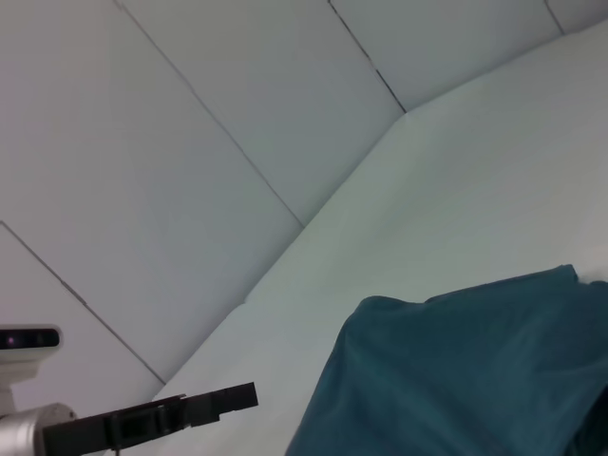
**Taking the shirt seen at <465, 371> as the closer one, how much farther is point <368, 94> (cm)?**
about 79.6 cm

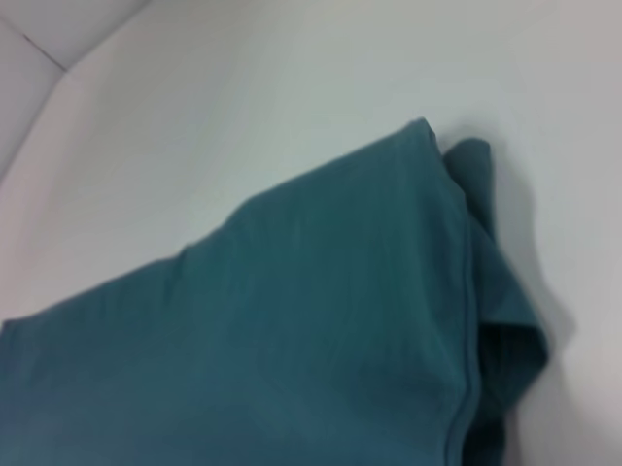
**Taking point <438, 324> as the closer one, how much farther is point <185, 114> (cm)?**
about 38.0 cm

